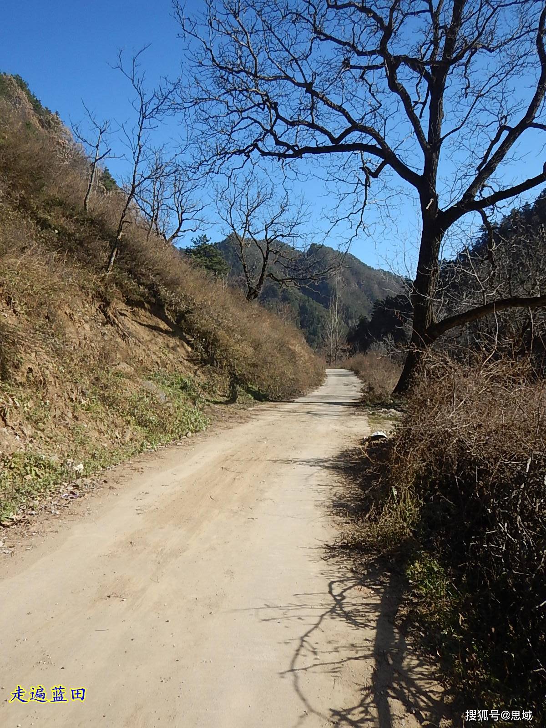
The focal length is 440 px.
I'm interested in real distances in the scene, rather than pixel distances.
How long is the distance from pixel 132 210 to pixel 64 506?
19.9 m

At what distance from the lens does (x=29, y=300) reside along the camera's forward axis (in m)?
8.62

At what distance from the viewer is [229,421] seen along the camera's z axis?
37.1 ft

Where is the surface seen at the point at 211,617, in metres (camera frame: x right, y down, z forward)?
(-0.46, 1.90, 3.30)

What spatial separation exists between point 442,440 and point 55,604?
4174 mm

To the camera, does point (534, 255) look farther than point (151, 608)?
Yes

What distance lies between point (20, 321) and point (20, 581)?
226 inches

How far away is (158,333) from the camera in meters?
14.2

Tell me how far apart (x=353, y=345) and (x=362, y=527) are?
214ft

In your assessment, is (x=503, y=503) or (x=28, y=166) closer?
(x=503, y=503)

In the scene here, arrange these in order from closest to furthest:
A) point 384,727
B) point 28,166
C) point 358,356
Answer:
point 384,727 < point 28,166 < point 358,356

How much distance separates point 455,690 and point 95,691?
2.19 m

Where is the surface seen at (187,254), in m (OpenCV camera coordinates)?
(-6.91, -8.87, 35.53)

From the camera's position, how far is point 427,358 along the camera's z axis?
687 centimetres

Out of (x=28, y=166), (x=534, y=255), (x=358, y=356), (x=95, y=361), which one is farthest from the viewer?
(x=358, y=356)

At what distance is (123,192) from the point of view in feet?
73.4

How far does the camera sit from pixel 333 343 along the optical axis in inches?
2785

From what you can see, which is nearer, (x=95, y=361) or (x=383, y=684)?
(x=383, y=684)

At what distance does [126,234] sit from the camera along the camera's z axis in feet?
53.3

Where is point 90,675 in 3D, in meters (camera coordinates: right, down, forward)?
(-1.11, 1.89, 2.66)

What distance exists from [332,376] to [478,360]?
105ft

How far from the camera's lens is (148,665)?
9.10 ft

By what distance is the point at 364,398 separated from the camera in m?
16.8
